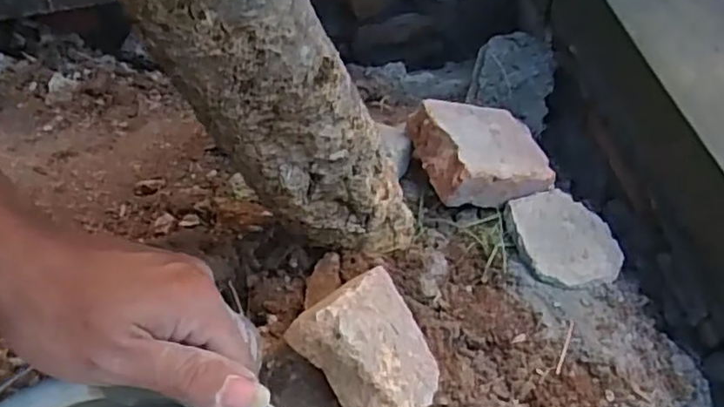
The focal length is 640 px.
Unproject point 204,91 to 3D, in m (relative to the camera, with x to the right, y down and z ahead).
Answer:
(-0.090, -0.064, 0.363)

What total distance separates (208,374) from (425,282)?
0.342 m

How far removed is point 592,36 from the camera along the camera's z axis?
0.757m

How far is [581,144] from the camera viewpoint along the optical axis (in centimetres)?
82.8

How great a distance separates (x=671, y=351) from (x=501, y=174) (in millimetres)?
219

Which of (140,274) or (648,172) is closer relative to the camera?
(140,274)

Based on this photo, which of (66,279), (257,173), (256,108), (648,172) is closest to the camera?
(66,279)

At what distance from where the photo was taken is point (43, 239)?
0.261 m

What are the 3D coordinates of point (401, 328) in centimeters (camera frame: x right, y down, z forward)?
(3.0, 9.3, 47.8)

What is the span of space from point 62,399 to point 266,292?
0.247 m

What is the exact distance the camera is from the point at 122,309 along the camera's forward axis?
246 millimetres

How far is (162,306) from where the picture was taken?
25.4 centimetres

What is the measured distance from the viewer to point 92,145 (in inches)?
30.03

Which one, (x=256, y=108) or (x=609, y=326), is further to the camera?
(x=609, y=326)

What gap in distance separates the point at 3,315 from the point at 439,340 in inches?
14.06

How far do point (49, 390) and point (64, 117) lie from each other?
2.083 ft

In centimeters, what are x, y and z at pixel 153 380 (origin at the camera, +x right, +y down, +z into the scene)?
(-8.2, 7.0, 24.8)

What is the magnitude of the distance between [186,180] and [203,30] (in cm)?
38.8

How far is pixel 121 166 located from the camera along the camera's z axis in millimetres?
725

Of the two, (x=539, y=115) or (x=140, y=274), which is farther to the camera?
(x=539, y=115)

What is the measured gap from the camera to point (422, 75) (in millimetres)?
936

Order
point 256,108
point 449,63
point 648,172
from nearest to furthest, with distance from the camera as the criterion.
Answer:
point 256,108
point 648,172
point 449,63

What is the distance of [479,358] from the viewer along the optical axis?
55.4 centimetres
